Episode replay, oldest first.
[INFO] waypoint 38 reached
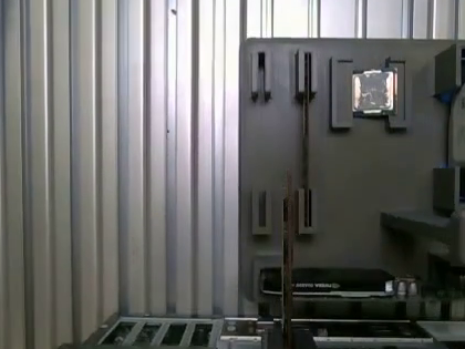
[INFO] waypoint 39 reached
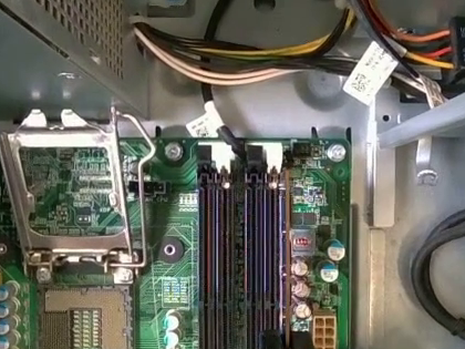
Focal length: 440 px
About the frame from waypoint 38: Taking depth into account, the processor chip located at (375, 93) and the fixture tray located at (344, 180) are 74 millimeters apart.
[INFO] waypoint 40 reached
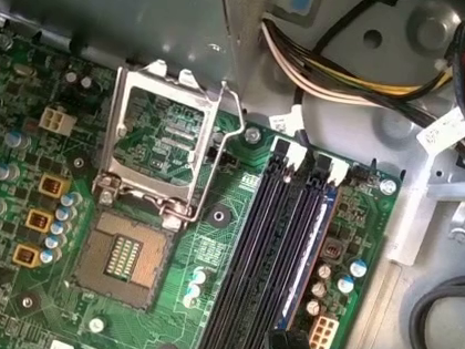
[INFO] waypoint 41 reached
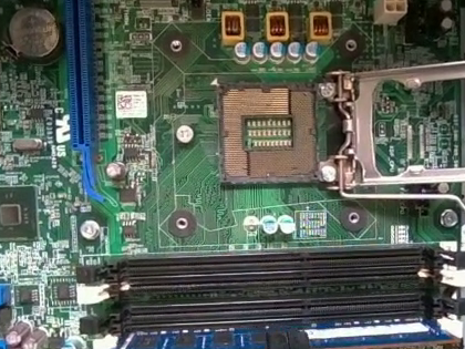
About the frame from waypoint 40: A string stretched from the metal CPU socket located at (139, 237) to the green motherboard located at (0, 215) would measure 71 millimeters.
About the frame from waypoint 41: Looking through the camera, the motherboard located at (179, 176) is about 188 millimeters away.
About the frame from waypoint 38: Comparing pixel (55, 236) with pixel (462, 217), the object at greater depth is pixel (55, 236).
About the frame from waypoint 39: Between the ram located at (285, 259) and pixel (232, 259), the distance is 23 millimeters.
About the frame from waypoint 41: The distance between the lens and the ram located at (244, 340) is 174 millimeters.
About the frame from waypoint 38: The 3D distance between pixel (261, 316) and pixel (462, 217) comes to 196 millimeters.
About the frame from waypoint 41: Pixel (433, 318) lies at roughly 177 millimeters from the camera.
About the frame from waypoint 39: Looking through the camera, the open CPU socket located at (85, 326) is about 192 millimeters away.
